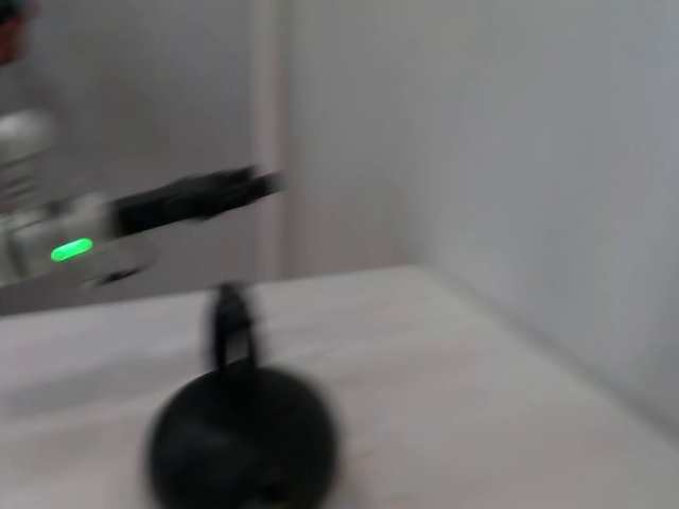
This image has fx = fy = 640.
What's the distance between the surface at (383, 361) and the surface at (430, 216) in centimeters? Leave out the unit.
24.9
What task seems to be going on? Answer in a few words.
Robot handling a black object
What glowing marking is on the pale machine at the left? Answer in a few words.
A bright green light strip
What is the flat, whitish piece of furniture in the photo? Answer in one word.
Table
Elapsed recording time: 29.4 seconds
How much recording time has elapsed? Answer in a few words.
29.4 seconds
